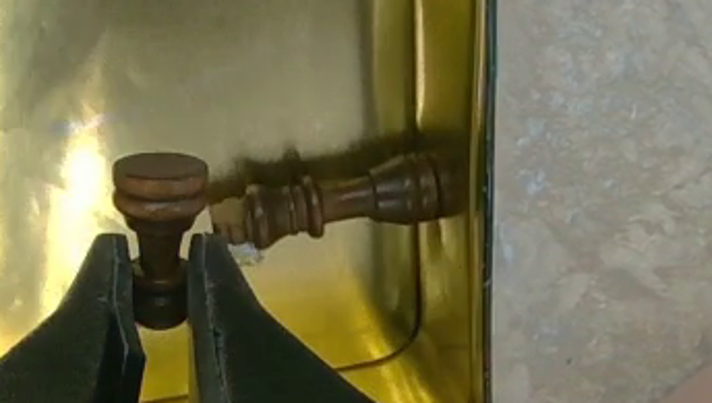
the surface at (85, 331) range from camera ... 9.5 centimetres
proximity winner the surface at (485, 40) vs the surface at (340, 317) ... the surface at (485, 40)
the surface at (325, 42) distance from viewpoint ... 22.9 centimetres
3D dist the surface at (81, 253) to the surface at (85, 331) ... 14.1 centimetres
depth of the surface at (81, 298) ... 10.6 centimetres
